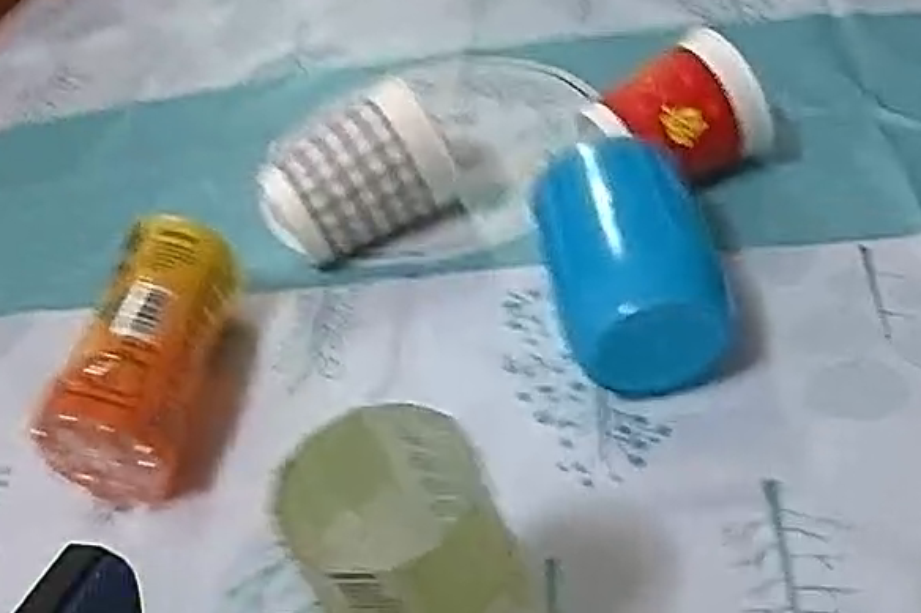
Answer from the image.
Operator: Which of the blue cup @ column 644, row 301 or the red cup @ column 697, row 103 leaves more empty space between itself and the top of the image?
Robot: The blue cup
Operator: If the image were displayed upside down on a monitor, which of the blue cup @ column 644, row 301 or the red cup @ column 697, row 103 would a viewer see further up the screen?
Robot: The blue cup
